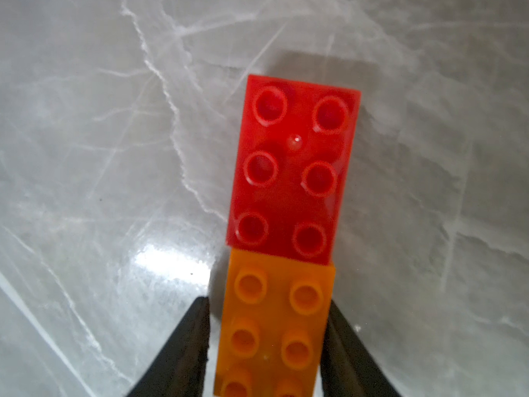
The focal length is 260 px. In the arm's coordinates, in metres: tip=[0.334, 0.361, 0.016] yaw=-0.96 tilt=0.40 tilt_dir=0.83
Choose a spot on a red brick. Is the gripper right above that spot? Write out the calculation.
Red brick: pixel (295, 170)
Spot straight below the gripper: (263, 312)
Offset right in the image: about 0.011 m
Offset up in the image: about 0.051 m
Image right, in the arm's axes = (cos(yaw), sin(yaw)) = (cos(-0.96), sin(-0.96)) = (0.574, -0.819)
Image up, in the arm's axes = (-sin(yaw), cos(yaw)) = (0.819, 0.574)
Move = offset right * image right + offset up * image up = 0.011 * (0.574, -0.819) + 0.051 * (0.819, 0.574) = (0.048, 0.020) m
New position = tip + move = (0.334, 0.361) + (0.048, 0.020) = (0.382, 0.381) m
Length of the move = sqrt(0.048^2 + 0.020^2) = 0.052 m
Lined up (within 0.02 m)? 0.052 >= 0.02, so no
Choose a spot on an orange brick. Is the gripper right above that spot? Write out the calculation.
Orange brick: pixel (275, 335)
Spot straight below the gripper: (263, 312)
Offset right in the image: about 0.005 m
Offset up in the image: about 0.004 m
Image right, in the arm's axes = (cos(yaw), sin(yaw)) = (cos(-0.96), sin(-0.96)) = (0.574, -0.819)
Image up, in the arm's axes = (-sin(yaw), cos(yaw)) = (0.819, 0.574)
Move = offset right * image right + offset up * image up = 0.005 * (0.574, -0.819) + 0.004 * (0.819, 0.574) = (0.006, -0.002) m
New position = tip + move = (0.334, 0.361) + (0.006, -0.002) = (0.340, 0.359) m
Length of the move = sqrt(0.006^2 + (-0.002)^2) = 0.006 m
Lined up (within 0.02 m)? 0.006 < 0.02, so yes
